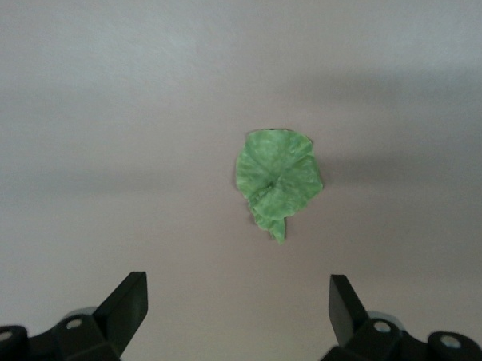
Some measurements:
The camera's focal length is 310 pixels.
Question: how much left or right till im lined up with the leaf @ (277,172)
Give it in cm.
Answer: 3.4 right

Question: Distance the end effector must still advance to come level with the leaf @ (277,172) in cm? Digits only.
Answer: 21.8

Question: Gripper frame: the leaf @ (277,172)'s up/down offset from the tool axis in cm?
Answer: 4.3 up

